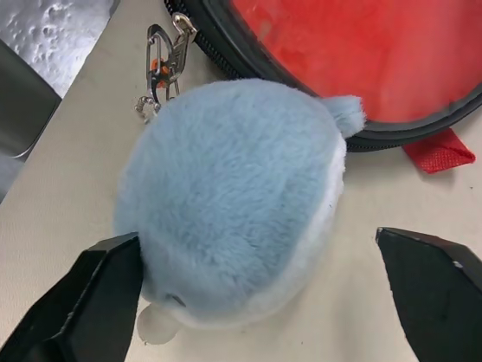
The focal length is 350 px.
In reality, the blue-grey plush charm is 6 cm wide.
